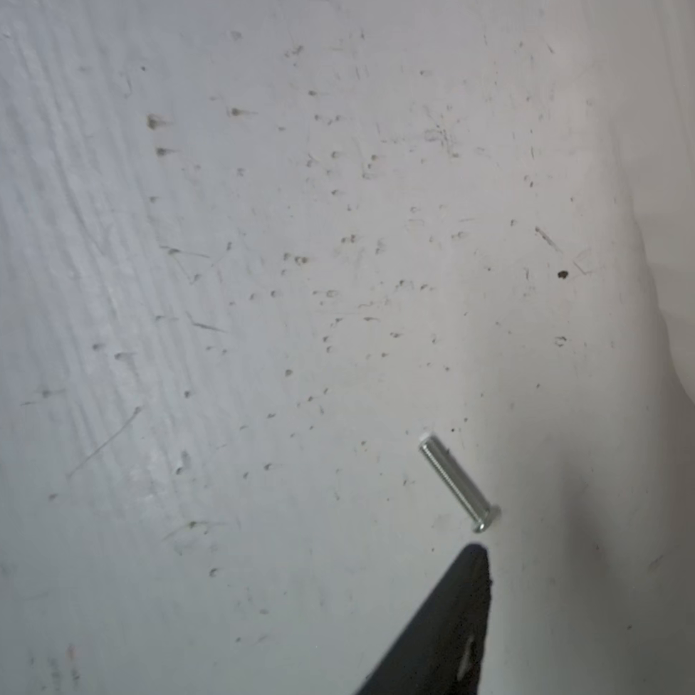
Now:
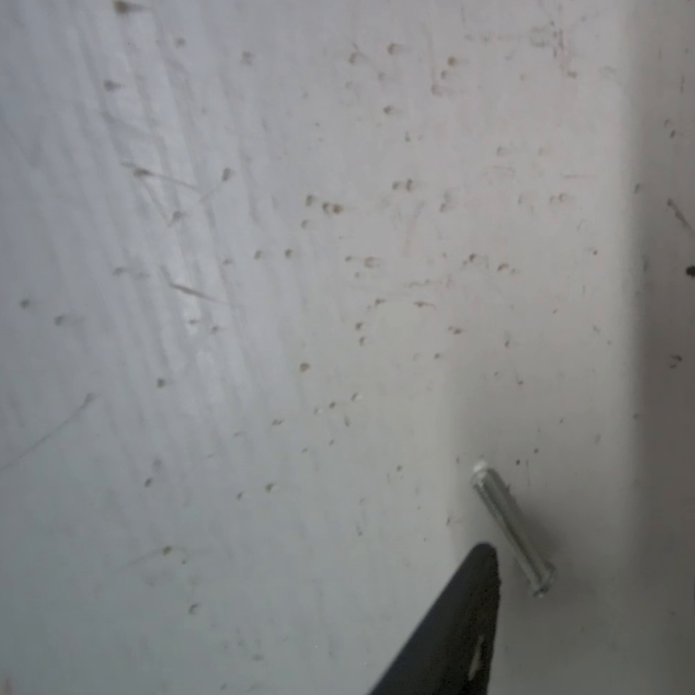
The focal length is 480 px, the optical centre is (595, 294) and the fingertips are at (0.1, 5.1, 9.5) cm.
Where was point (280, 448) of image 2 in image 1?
[273, 435]
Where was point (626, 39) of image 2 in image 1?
[489, 129]
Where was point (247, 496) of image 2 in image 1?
[251, 475]
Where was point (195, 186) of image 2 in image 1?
[208, 256]
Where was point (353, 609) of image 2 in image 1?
[336, 563]
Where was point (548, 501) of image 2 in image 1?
[480, 458]
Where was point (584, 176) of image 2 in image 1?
[473, 219]
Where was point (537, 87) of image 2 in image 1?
[433, 166]
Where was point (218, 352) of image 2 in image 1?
[227, 368]
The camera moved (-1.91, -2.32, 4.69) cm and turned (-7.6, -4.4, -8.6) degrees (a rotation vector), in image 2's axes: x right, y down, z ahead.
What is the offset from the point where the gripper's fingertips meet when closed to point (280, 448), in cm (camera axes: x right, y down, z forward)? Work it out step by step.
Match in image 1: (273, 435)
Lens distortion: small
With the camera's turn undone = (273, 435) rotated by (7.6, 4.4, 8.6) degrees = (319, 320)
Shift in y = 320 - 448 = -128 px
Pixels from centre = 320 - 294 = 26 px
Depth = (focal length × move down - pixels from centre × move ahead) / shift = (480 × (-2.32) - 26 × 4.69) / (-128) = (-1113.6 - 121.94) / (-128) = -1235.54 / (-128) = 9.7 cm
Right of the camera ≈ -6.4 cm
Down from the camera ≈ 2.9 cm
From the fingertips = (right, down, depth) - fingertips = (-6.4, 2.9, 9.7) - (0.1, 5.1, 9.5) = (-6.5, -2.2, 0.2) cm
Between the fingers? no
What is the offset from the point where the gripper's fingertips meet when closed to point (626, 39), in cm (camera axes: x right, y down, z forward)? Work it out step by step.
Match in image 1: (489, 129)
Lens distortion: small
With the camera's turn undone = (489, 129) rotated by (7.6, 4.4, 8.6) degrees = (554, 44)
Shift in x = 554 - 626 = -72 px
Pixels from centre = 554 - 595 = -41 px
Depth = (focal length × move right - pixels from centre × move ahead) / shift = (480 × (-1.91) - (-41) × 4.69) / (-72) = (-916.8 - (-192.29)) / (-72) = -724.51 / (-72) = 10.1 cm
Right of the camera ≈ 0.7 cm
Down from the camera ≈ -5.0 cm
From the fingertips = (right, down, depth) - fingertips = (0.7, -5.0, 10.1) - (0.1, 5.1, 9.5) = (0.6, -10.1, 0.6) cm
Between the fingers? no
